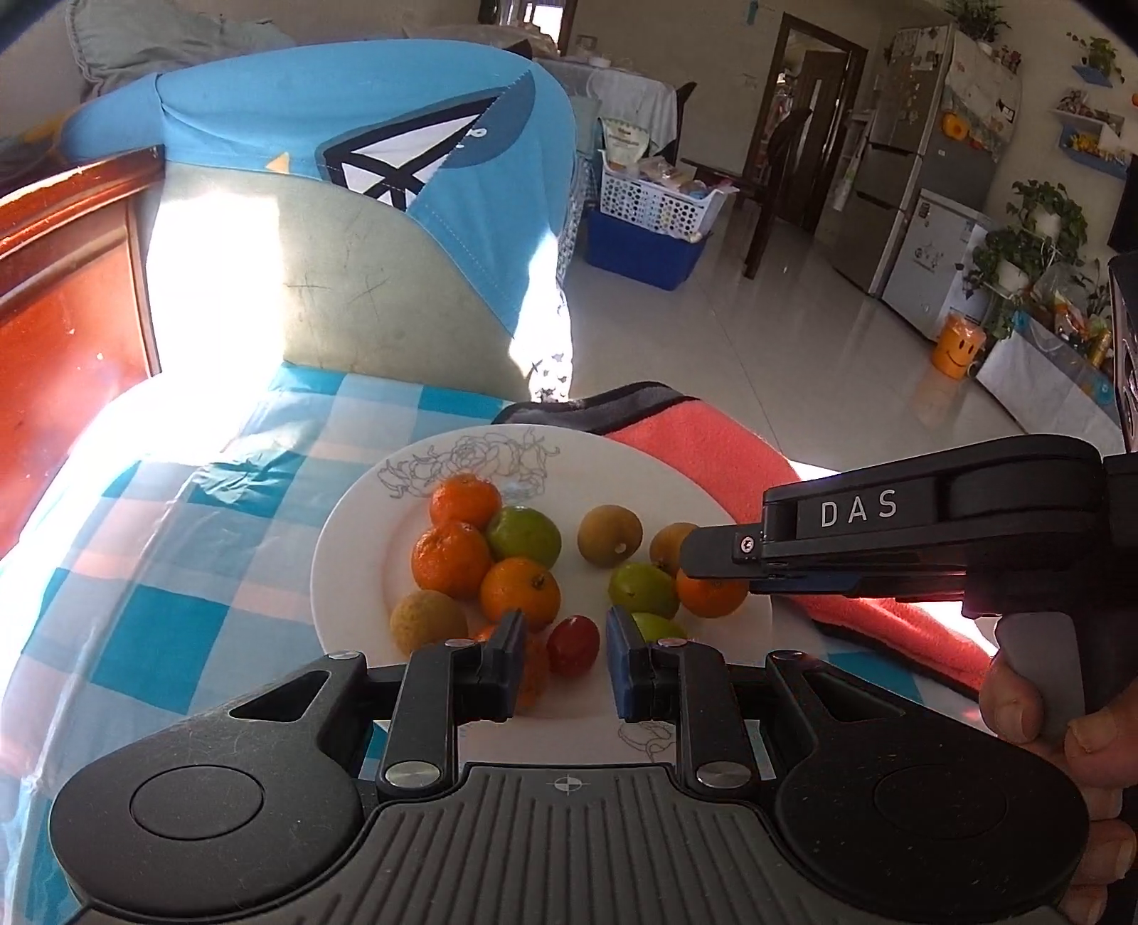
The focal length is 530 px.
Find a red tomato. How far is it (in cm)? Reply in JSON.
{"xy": [575, 640], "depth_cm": 19.3}
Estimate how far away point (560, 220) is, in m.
0.308
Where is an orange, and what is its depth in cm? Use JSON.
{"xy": [452, 560], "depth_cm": 20.2}
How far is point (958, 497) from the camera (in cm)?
8.0
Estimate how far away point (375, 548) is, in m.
0.222
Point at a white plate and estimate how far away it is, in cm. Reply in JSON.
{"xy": [562, 473], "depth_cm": 28.8}
